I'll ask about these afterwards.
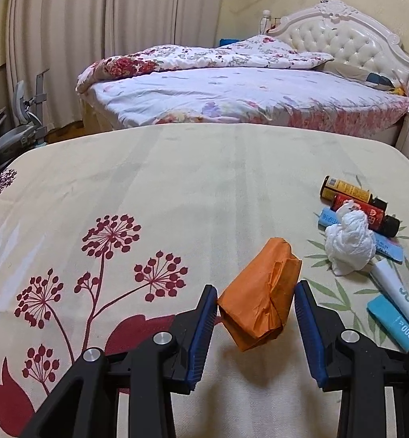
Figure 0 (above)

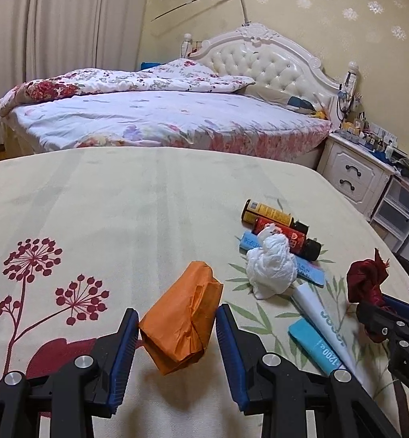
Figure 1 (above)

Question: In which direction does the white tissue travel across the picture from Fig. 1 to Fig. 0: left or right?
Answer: right

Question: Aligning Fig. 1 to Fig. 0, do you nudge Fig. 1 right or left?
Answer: right

